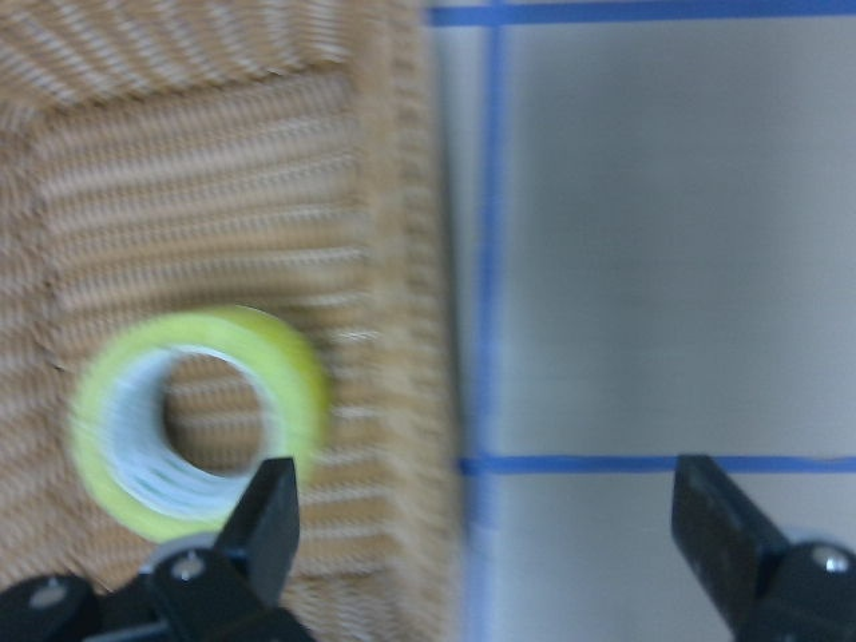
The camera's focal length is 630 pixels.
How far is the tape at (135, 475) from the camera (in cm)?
29.6
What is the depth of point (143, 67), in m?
0.30
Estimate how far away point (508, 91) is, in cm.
32.0
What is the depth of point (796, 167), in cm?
32.2
